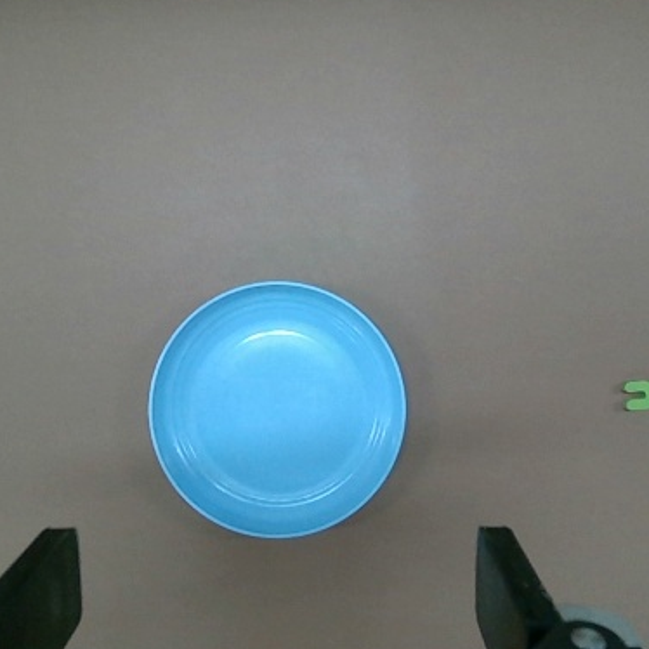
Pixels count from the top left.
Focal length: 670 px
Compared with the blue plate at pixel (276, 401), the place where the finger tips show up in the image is lower.
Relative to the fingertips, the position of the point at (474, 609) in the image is lower.
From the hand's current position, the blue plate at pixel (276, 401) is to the left.
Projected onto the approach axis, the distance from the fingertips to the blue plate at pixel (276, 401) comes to 370 millimetres.
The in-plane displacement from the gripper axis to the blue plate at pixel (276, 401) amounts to 27 millimetres left and 62 millimetres down.
